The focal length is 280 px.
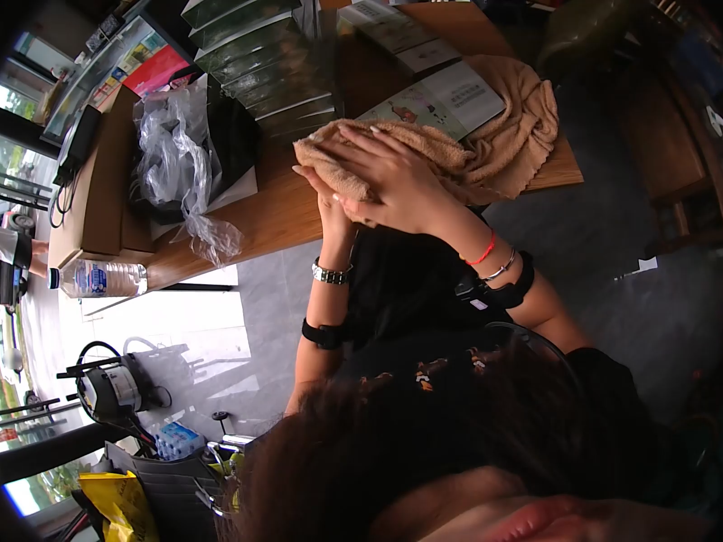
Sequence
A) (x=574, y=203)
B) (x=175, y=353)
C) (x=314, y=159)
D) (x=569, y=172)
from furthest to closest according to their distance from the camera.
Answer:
(x=175, y=353), (x=574, y=203), (x=569, y=172), (x=314, y=159)

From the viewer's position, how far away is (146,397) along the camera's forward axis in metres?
1.295

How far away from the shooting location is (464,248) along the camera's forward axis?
0.974 ft

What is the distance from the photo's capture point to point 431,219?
28.6 centimetres

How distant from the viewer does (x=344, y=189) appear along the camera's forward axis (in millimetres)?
276

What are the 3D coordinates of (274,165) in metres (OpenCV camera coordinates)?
(-0.135, -0.161, 0.389)

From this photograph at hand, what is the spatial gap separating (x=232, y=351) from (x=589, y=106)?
2.474 metres

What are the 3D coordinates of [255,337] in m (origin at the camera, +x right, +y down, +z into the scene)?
(-0.494, 0.306, 1.195)

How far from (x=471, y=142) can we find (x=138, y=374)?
6.983ft

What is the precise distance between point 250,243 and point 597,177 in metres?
1.614

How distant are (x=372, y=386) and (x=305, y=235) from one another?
0.233 m

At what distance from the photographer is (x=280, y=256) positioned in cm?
118.3

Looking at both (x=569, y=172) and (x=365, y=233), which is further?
(x=365, y=233)

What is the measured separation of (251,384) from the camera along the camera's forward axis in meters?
1.191

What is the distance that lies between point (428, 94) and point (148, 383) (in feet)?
6.650

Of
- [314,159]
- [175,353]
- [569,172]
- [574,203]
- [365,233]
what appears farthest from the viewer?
[175,353]

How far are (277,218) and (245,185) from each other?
7.6cm

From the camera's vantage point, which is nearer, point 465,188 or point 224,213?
point 465,188

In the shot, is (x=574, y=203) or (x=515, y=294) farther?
(x=574, y=203)

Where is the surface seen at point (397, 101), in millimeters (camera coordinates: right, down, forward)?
(45, -223, 315)

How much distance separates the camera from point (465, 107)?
1.053 ft

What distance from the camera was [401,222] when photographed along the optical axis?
0.292 metres

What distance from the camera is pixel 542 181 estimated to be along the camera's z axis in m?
0.334
